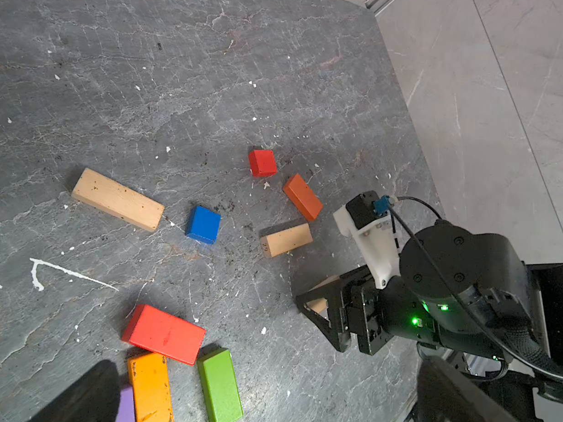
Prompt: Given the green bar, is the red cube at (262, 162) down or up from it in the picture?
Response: up

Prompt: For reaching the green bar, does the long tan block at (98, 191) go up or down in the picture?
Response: down

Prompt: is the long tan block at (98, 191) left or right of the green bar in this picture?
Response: left

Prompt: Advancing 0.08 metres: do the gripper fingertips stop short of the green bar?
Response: yes

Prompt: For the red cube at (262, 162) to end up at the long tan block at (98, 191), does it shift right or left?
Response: left

